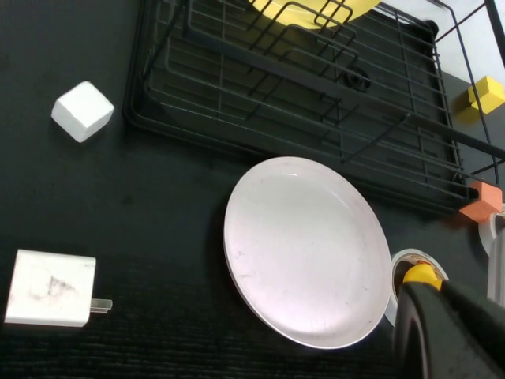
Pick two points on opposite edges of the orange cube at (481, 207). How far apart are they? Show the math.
True size ≈ 5.0 cm
Edge pixels: (476, 221), (491, 185)
Apparent size = √((491 − 476)² + (221 − 185)²) = 39 px
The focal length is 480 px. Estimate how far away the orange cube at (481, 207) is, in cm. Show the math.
Depth = focal length × true size / apparent size = 480 × 5.0 / 39 = 61.5 cm
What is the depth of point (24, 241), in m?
0.371
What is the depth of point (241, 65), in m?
0.551
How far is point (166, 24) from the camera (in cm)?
49.8
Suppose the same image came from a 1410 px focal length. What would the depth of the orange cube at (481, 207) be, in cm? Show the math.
Depth = focal length × true size / apparent size = 1410 × 5.0 / 39 = 180.8 cm
